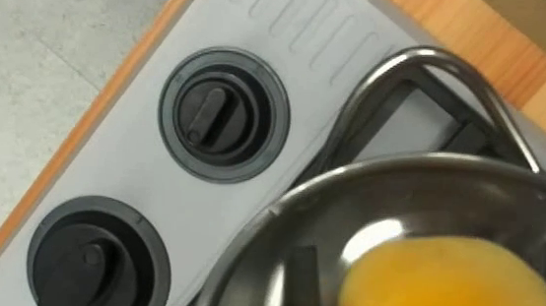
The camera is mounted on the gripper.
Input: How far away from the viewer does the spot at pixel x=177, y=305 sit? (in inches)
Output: 10.8
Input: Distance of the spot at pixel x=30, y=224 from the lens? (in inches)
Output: 11.3
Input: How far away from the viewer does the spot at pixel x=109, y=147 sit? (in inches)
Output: 10.9
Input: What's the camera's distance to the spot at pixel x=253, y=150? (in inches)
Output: 10.2
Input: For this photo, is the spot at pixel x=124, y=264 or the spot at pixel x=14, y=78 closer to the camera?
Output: spot at pixel x=124, y=264
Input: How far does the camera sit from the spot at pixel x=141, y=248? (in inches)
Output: 10.7
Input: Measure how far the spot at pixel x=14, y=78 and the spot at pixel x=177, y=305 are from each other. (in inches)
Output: 28.0
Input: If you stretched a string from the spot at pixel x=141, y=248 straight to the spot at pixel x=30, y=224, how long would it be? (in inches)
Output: 1.9
